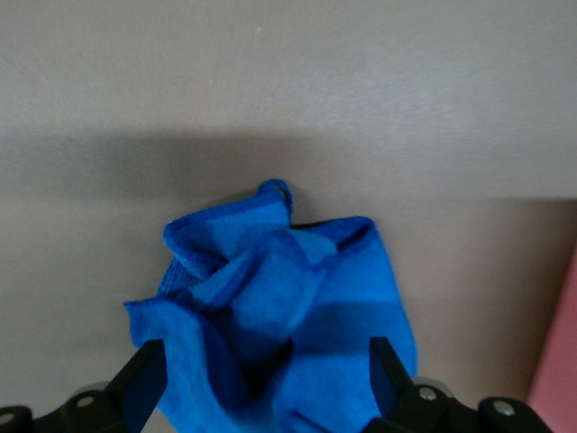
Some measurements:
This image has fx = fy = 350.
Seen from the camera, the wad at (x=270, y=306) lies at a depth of 14.7 cm.
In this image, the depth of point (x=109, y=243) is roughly 16.8 cm.
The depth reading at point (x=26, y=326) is 17.8 cm.
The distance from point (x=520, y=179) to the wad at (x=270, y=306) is 12.9 cm.
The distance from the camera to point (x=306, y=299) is 14.7 cm.
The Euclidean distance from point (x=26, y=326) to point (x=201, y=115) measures 14.1 cm.
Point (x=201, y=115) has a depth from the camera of 15.4 cm.
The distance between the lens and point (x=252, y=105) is 15.4 cm.
